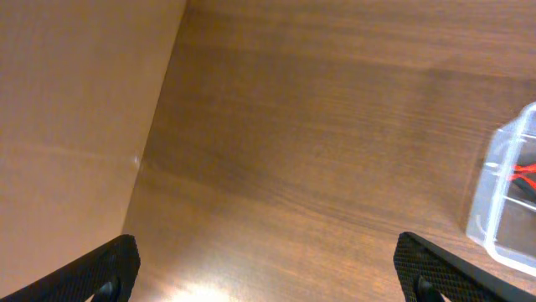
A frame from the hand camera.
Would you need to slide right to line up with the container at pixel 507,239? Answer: yes
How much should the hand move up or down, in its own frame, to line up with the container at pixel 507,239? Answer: The gripper should go 199 millimetres down.
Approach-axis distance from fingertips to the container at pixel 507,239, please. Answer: 210 millimetres along the approach axis.
